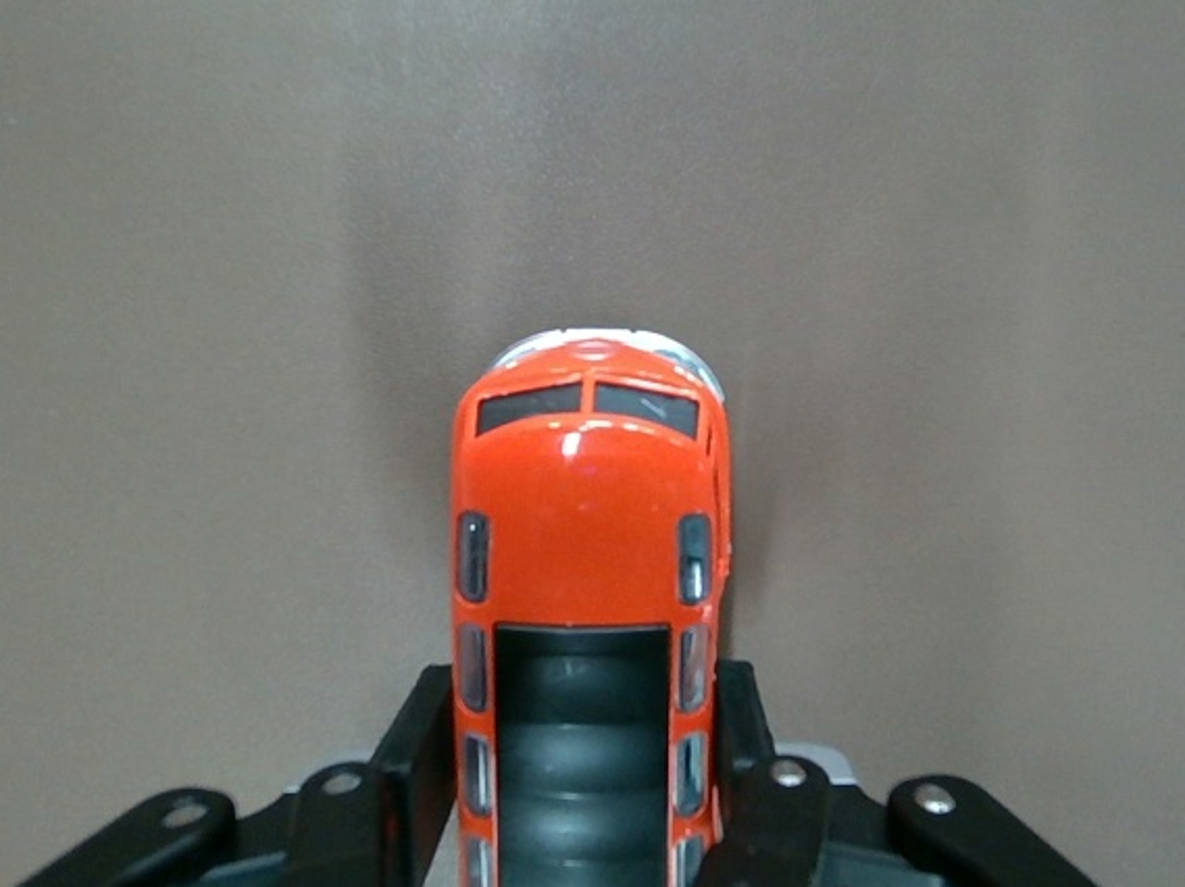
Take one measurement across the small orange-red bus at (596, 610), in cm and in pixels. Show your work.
True span ≈ 4.2 cm
Endpoints: (452, 610), (719, 610)
Span in pixels = 719 − 452 = 267 px
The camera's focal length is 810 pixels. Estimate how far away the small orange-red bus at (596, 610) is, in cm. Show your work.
Depth = focal length × true span / span in pixels = 810 × 4.2 / 267 = 12.7 cm
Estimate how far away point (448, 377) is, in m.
0.172
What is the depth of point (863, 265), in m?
0.172
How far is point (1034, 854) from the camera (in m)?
0.095
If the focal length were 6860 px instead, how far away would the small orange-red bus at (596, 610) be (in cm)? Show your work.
Depth = focal length × true span / span in pixels = 6860 × 4.2 / 267 = 107.9 cm
